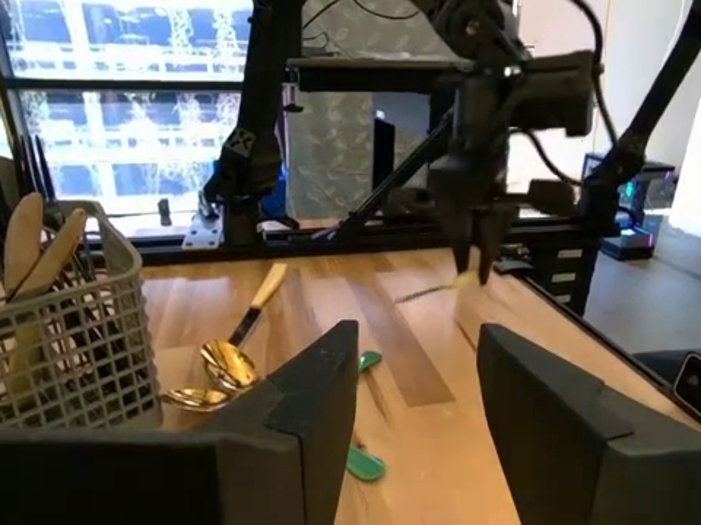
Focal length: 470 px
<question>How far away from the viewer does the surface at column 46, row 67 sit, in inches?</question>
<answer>Its depth is about 109.9 in.</answer>
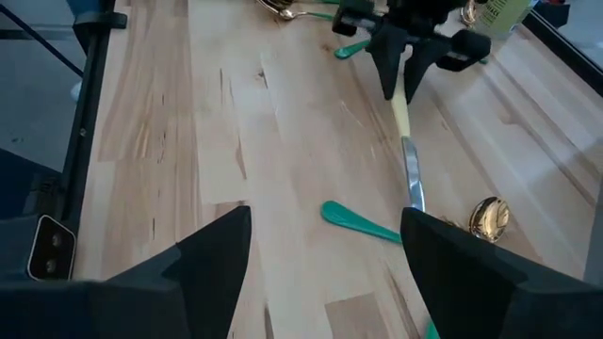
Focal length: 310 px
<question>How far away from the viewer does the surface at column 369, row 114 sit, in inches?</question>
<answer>Its depth is about 15.0 in.</answer>
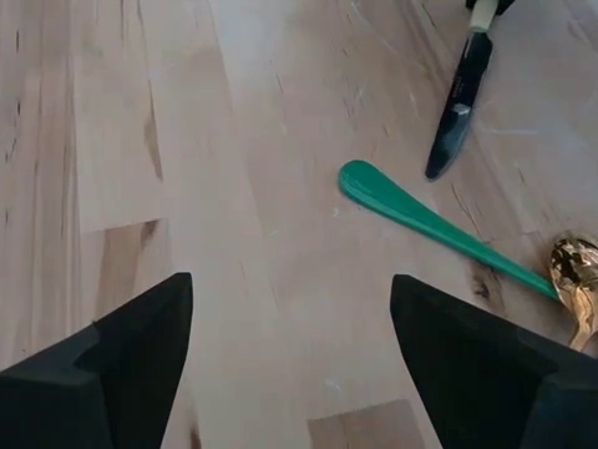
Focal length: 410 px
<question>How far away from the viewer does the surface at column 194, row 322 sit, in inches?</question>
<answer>Its depth is about 7.0 in.</answer>
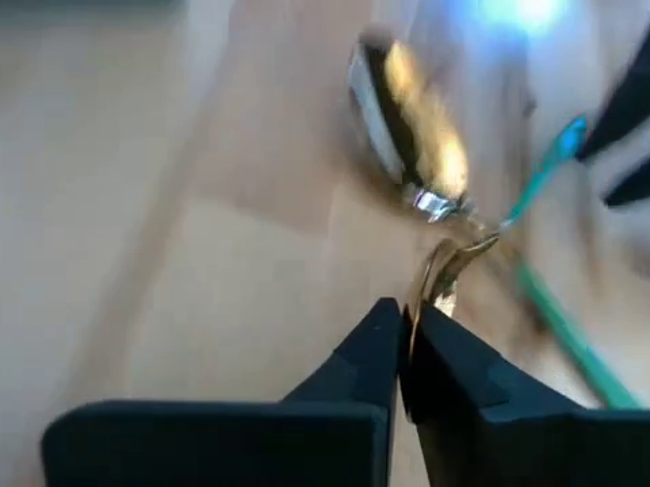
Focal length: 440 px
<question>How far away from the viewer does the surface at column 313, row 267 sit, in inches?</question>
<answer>Its depth is about 5.3 in.</answer>
